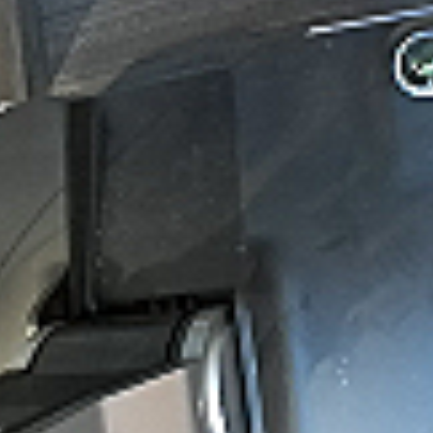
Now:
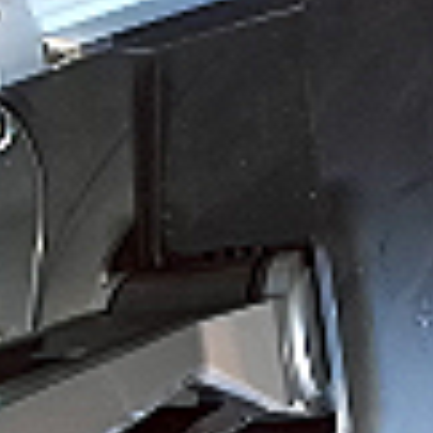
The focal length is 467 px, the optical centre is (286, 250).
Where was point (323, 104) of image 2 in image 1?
[250, 162]
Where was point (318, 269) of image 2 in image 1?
[238, 327]
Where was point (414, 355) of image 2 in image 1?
[332, 408]
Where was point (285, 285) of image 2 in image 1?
[201, 349]
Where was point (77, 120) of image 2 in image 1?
[13, 166]
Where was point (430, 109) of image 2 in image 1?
[349, 172]
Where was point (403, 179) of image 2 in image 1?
[324, 237]
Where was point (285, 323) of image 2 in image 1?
[199, 386]
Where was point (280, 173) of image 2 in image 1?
[212, 225]
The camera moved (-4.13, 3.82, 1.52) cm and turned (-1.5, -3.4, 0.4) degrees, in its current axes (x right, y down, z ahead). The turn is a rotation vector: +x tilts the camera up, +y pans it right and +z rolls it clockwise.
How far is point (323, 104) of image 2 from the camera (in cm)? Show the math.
Match in image 1: (250, 162)
Lens distortion: small
With the camera's turn undone = (250, 162) rotated by (1.5, 3.4, -0.4) degrees = (277, 150)
Shift in x = 277 - 323 = -46 px
Pixels from centre = 277 - 286 = -9 px
Depth = (focal length · move right - pixels from centre · move ahead) / shift = (467 · (-4.13) - (-9) · 1.52) / (-46) = (-1928.71 - (-13.68)) / (-46) = -1915.03 / (-46) = 41.6 cm
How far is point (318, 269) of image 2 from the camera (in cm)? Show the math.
Match in image 1: (238, 327)
Lens distortion: small
With the camera's turn undone = (238, 327) rotated by (1.5, 3.4, -0.4) degrees = (266, 314)
Shift in x = 266 - 318 = -52 px
Pixels from centre = 266 - 286 = -20 px
Depth = (focal length · move right - pixels from centre · move ahead) / shift = (467 · (-4.13) - (-20) · 1.52) / (-52) = (-1928.71 - (-30.4)) / (-52) = -1898.31 / (-52) = 36.5 cm
